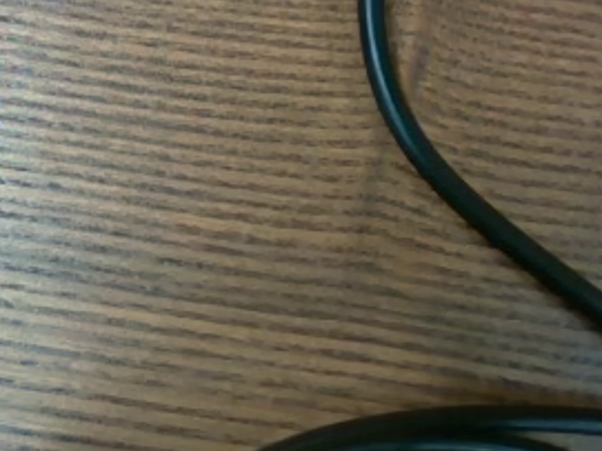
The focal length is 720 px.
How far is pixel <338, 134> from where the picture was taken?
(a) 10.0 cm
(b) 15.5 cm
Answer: a
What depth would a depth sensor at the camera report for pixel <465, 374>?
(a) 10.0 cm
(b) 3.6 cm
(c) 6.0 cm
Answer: a
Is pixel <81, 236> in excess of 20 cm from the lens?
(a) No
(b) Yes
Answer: a
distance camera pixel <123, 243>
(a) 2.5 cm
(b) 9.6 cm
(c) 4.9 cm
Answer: b
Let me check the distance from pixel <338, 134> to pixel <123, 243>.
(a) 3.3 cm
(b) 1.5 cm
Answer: a
